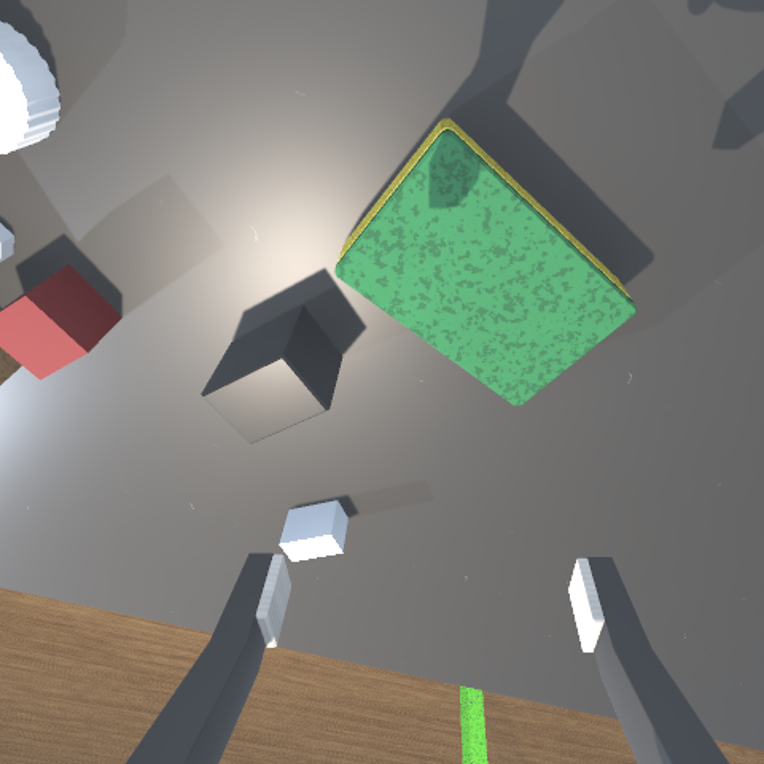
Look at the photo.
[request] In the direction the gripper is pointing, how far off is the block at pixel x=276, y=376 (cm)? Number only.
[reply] 9
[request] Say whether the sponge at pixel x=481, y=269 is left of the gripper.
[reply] Nope.
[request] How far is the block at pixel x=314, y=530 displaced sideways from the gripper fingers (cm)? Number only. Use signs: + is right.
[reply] -6
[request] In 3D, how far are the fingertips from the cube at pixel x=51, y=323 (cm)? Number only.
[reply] 18
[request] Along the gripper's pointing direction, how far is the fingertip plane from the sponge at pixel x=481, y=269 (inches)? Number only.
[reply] 4
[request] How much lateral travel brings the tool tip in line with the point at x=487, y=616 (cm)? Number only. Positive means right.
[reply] 4
